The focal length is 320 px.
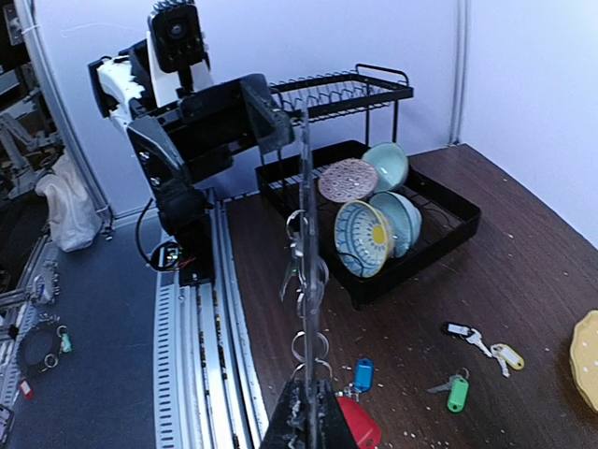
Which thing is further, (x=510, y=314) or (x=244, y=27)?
(x=244, y=27)

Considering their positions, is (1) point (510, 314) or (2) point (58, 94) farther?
(2) point (58, 94)

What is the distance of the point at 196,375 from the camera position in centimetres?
40.8

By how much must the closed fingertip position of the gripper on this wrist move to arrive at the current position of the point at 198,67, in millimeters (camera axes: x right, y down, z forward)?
(-88, -182, 140)

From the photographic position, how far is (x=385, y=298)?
0.48 meters

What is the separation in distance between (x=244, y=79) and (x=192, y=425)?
0.41 metres

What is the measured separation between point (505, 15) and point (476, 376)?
2.473 ft

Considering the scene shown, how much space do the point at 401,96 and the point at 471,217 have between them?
255mm

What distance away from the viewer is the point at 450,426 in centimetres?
31.1

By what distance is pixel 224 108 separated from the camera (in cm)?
23.8

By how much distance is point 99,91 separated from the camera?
1.454 ft

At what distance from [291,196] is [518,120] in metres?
0.58

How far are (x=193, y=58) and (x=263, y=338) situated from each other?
15.12 inches

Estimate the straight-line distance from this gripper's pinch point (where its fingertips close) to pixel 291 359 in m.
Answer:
0.36

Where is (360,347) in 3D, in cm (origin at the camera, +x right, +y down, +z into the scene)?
(8.0, 17.7, 42.2)

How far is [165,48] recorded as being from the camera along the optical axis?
19.1 centimetres

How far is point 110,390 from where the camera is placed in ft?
1.26

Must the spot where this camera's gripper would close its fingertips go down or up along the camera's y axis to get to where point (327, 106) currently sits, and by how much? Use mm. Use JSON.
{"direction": "up", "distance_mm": 233}

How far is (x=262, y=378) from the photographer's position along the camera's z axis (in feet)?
1.32

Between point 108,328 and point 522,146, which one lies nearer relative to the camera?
point 108,328

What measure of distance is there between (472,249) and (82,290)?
788 millimetres

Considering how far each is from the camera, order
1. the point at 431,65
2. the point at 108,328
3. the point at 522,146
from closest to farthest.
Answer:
the point at 108,328 → the point at 522,146 → the point at 431,65

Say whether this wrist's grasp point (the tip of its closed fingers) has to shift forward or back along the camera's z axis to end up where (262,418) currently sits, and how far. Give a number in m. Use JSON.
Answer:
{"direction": "forward", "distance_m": 0.265}

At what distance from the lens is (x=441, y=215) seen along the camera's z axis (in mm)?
588

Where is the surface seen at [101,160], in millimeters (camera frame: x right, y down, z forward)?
(-486, -148, 649)

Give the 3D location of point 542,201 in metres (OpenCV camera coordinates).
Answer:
(0.561, -0.048, 0.600)

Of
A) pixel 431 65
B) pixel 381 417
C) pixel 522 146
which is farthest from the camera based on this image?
pixel 431 65
